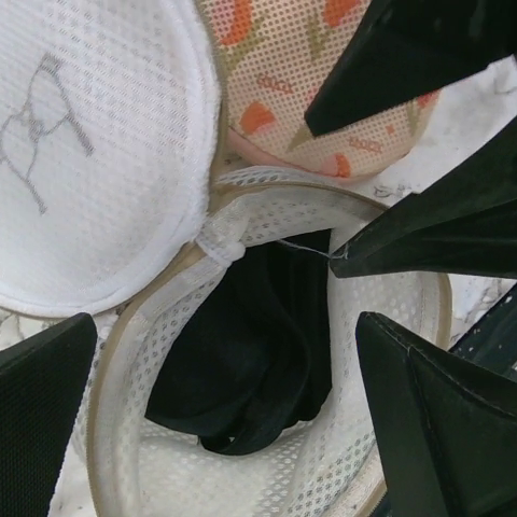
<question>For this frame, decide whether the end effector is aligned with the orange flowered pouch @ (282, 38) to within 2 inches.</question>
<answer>Yes.</answer>
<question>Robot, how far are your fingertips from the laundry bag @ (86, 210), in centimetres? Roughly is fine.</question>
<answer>Approx. 7 centimetres.</answer>
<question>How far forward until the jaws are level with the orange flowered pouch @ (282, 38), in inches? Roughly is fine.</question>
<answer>Approx. 7 inches.</answer>
